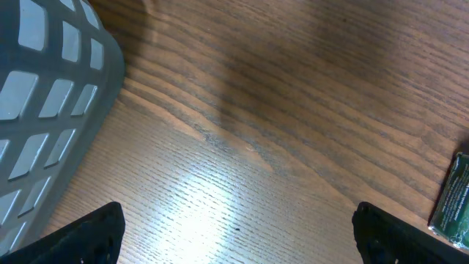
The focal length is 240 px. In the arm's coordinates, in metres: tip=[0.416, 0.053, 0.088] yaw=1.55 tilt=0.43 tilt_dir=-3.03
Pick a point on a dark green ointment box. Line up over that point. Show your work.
Dark green ointment box: at (448, 226)
Where the gripper would land: (243, 170)
Gap right in the picture ≈ 0.150 m
Gap up in the picture ≈ -0.035 m
Picture right, in the arm's axes = (cos(yaw), sin(yaw)) = (cos(1.55), sin(1.55)) = (0.021, 1.000)
Picture up, in the arm's axes = (-sin(yaw), cos(yaw)) = (-1.000, 0.021)
Move = gap right · picture right + gap up · picture up = 0.150 · (0.021, 1.000) + (-0.035) · (-1.000, 0.021) = (0.038, 0.149) m
New position = tip + move = (0.416, 0.053) + (0.038, 0.149) = (0.454, 0.202) m
Length of the move = √(0.038² + 0.149²) = 0.154 m
Already lined up (within 0.02 m)? 0.154 ≥ 0.02, so no
